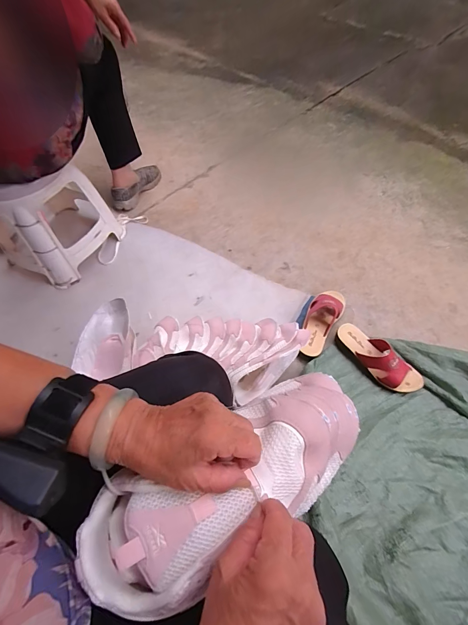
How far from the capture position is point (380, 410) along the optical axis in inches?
29.30

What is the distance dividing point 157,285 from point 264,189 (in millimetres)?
583

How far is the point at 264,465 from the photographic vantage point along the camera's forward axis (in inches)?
11.20

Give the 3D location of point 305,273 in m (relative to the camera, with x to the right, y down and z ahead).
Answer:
(0.218, -0.120, 0.969)

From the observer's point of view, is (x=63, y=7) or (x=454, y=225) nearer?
(x=63, y=7)

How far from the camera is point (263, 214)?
1.10m

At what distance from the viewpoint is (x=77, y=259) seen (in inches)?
36.20

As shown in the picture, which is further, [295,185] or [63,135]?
[295,185]

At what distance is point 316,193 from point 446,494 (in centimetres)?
100.2

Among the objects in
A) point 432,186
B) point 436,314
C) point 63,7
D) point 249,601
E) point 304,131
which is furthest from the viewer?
point 304,131

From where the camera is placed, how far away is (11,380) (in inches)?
9.88

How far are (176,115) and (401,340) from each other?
1365 millimetres

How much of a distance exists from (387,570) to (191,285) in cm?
78.3

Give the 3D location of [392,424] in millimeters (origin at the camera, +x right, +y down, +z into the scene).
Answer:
(363, 256, 721)

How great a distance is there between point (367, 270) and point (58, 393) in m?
0.94

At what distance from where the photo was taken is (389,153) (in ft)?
4.25

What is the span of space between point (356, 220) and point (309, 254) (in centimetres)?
23.4

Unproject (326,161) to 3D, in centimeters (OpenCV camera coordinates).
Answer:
(38.7, -63.1, 132.2)

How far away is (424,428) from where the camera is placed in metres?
0.72

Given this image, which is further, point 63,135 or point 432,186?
point 432,186

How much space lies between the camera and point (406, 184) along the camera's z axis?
3.877 ft

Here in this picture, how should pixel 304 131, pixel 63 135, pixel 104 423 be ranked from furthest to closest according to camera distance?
pixel 304 131, pixel 63 135, pixel 104 423

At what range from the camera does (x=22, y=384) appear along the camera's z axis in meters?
0.25
